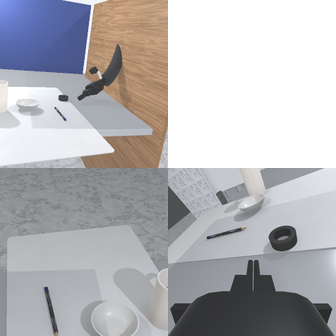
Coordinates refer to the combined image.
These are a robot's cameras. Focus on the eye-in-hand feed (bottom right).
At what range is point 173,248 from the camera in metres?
0.413

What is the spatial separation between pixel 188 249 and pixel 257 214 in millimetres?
246

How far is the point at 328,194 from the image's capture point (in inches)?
9.55

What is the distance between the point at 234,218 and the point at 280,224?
0.189m

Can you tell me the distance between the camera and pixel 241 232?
0.933ft

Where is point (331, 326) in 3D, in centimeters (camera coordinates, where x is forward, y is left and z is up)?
(9.8, -7.7, -7.2)

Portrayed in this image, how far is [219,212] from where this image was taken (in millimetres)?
495

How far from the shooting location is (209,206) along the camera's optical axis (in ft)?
4.479

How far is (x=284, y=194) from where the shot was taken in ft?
1.119

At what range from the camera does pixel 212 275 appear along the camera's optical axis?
0.718 feet

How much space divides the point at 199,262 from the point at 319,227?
0.276m

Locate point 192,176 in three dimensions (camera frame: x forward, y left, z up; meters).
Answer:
(1.141, 0.626, 0.792)

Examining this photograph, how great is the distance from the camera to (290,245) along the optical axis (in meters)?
0.174

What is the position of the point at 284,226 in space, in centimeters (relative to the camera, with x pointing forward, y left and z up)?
(19.7, -6.2, 4.9)

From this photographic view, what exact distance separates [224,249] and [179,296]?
131mm

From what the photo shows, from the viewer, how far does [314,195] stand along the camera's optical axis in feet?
0.869

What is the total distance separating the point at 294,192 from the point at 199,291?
368mm
